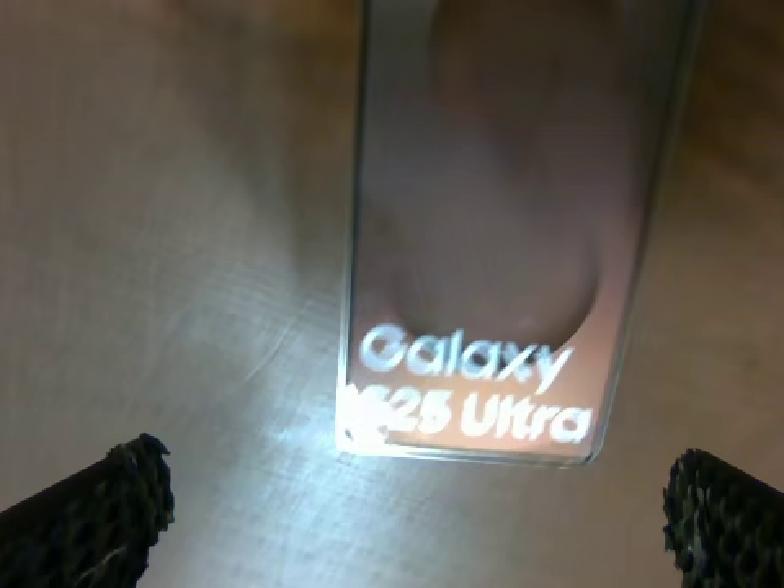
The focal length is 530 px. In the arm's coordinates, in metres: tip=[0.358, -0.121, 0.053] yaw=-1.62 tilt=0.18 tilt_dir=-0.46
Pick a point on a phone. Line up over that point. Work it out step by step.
Phone: pixel (521, 89)
Spot straight below the gripper: (401, 359)
Gap right in the image ≈ 0.030 m
Gap up in the image ≈ 0.071 m
Image right, in the arm's axes = (cos(yaw), sin(yaw)) = (cos(-1.62), sin(-1.62)) = (-0.049, -0.999)
Image up, in the arm's axes = (-sin(yaw), cos(yaw)) = (0.999, -0.049)
Move = gap right × image right + gap up × image up = 0.030 × (-0.049, -0.999) + 0.071 × (0.999, -0.049) = (0.069, -0.033) m
Target = tip + move = (0.358, -0.121) + (0.069, -0.033) = (0.427, -0.154) m
Distance to move = √(0.069² + (-0.033)²) = 0.076 m
Already lined up (within 0.02 m)? 0.076 ≥ 0.02, so no
